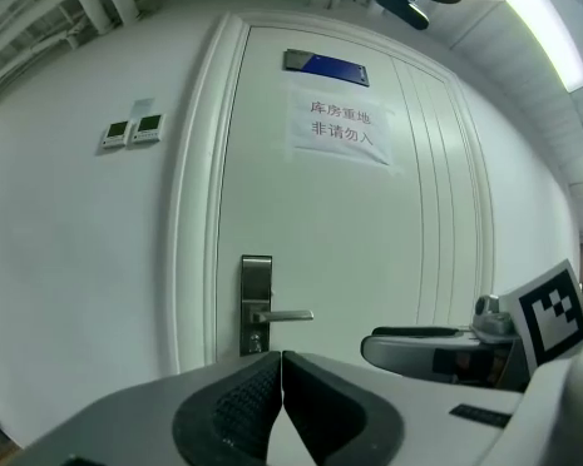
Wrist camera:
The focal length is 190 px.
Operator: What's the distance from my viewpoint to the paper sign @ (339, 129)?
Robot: 507 millimeters
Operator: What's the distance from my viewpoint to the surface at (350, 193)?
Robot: 481 millimeters
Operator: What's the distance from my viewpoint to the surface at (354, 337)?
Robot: 423 millimeters
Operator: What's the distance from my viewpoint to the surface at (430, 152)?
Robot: 564 millimeters
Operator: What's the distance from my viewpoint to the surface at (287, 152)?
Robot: 470 millimeters
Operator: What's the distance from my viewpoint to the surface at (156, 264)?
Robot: 368 millimeters
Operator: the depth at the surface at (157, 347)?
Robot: 333 millimeters
